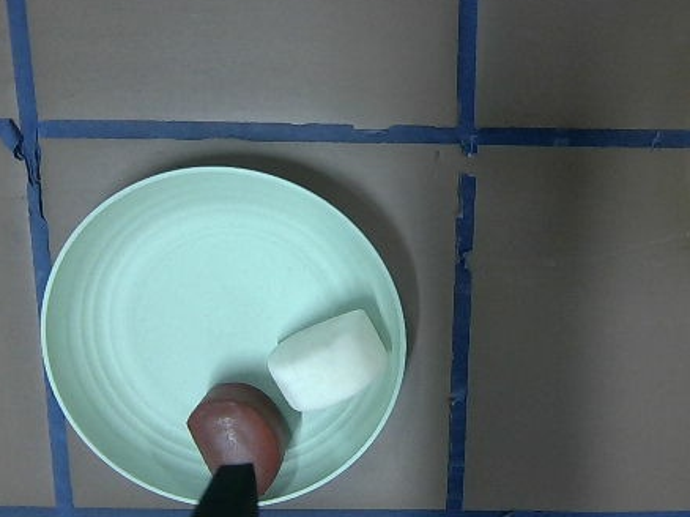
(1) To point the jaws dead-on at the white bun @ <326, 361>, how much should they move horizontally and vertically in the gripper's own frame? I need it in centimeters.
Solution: Left 6.3 cm; down 4.4 cm.
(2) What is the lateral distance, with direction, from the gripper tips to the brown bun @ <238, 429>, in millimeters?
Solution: Left 112 mm.
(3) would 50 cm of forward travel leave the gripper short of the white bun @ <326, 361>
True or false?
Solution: False.
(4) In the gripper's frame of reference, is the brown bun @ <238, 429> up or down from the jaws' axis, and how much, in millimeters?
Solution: Down 83 mm.
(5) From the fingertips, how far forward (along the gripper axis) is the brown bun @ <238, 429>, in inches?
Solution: 8.9 in.
